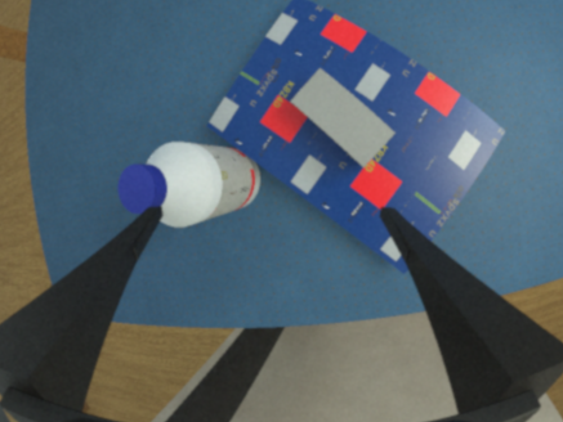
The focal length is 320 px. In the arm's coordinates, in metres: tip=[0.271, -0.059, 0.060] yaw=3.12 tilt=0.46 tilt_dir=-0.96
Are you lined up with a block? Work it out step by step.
Block: pixel (343, 117)
Spot straight below the gripper: (318, 188)
Error right in the image ≈ 0.023 m
Error up in the image ≈ 0.054 m
Image right, in the arm's axes = (cos(yaw), sin(yaw)) = (cos(3.12), sin(3.12)) = (-1.000, 0.022)
Image up, in the arm's axes = (-sin(yaw), cos(yaw)) = (-0.022, -1.000)
Move = error right × image right + error up × image up = 0.023 × (-1.000, 0.022) + 0.054 × (-0.022, -1.000) = (-0.024, -0.053) m
New position = tip + move = (0.271, -0.059) + (-0.024, -0.053) = (0.247, -0.112) m
Length of the move = √((-0.024)² + (-0.053)²) = 0.058 m
Lined up (within 0.02 m)? 0.058 ≥ 0.02, so no
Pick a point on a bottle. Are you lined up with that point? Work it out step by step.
Bottle: pixel (190, 183)
Spot straight below the gripper: (318, 188)
Error right in the image ≈ -0.070 m
Error up in the image ≈ 0.008 m
Image right, in the arm's axes = (cos(yaw), sin(yaw)) = (cos(3.12), sin(3.12)) = (-1.000, 0.022)
Image up, in the arm's axes = (-sin(yaw), cos(yaw)) = (-0.022, -1.000)
Move = error right × image right + error up × image up = -0.070 × (-1.000, 0.022) + 0.008 × (-0.022, -1.000) = (0.070, -0.010) m
New position = tip + move = (0.271, -0.059) + (0.070, -0.010) = (0.341, -0.069) m
Length of the move = √(0.070² + (-0.010)²) = 0.071 m
Lined up (within 0.02 m)? 0.071 ≥ 0.02, so no
